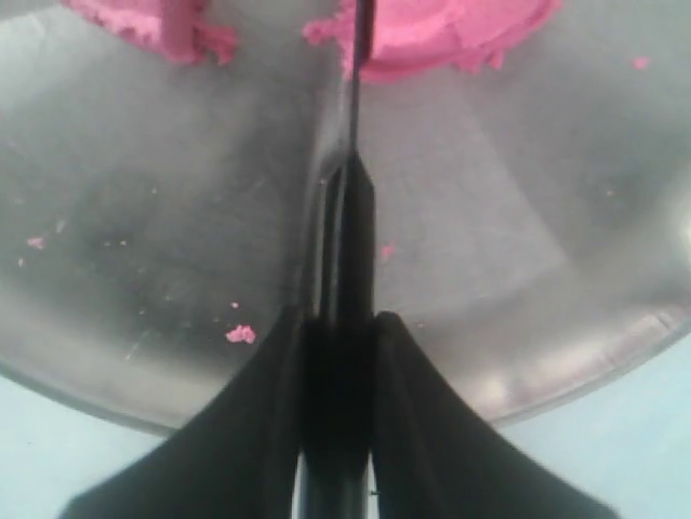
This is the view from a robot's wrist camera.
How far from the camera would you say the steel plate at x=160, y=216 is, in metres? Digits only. 0.125
